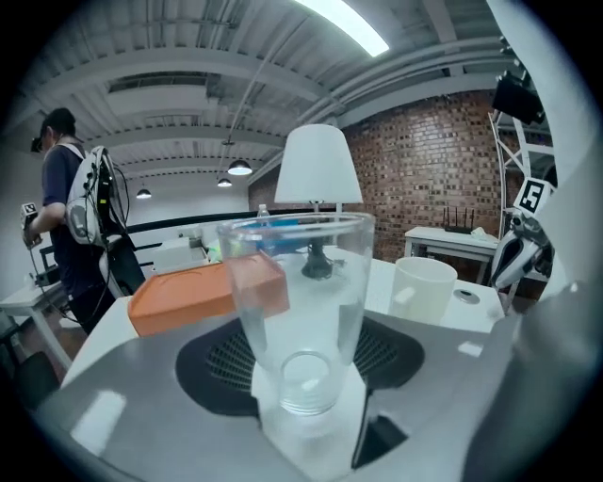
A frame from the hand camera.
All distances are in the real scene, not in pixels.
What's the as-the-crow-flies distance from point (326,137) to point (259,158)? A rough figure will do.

Just about 211 inches.

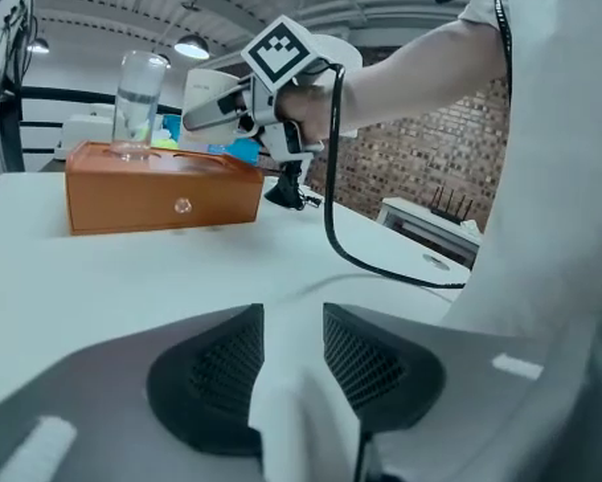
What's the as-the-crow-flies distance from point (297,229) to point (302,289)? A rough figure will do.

Just about 6 inches.

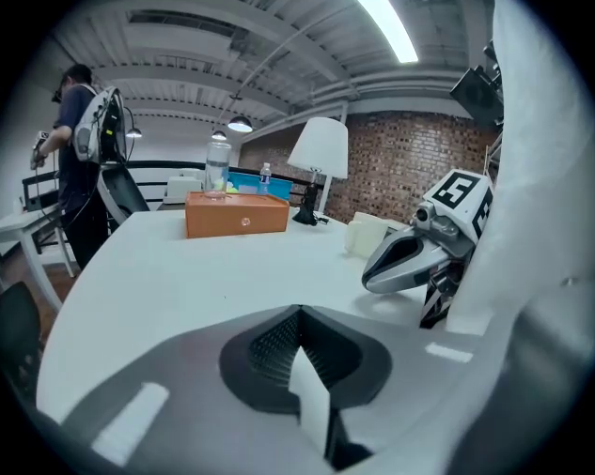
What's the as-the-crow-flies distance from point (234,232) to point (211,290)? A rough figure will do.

Just about 7 inches.

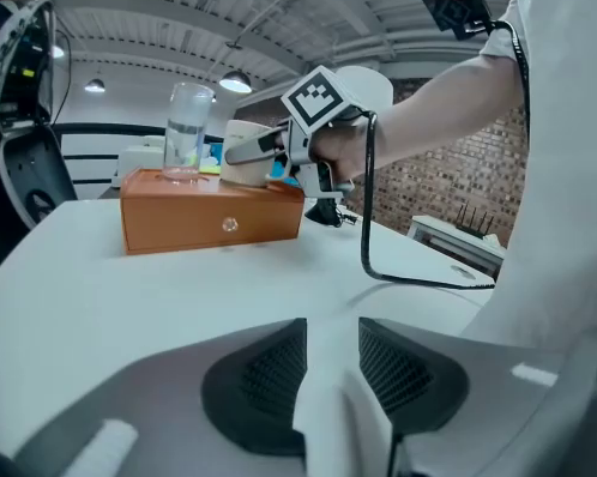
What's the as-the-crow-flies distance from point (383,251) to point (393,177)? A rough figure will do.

Just about 77 inches.

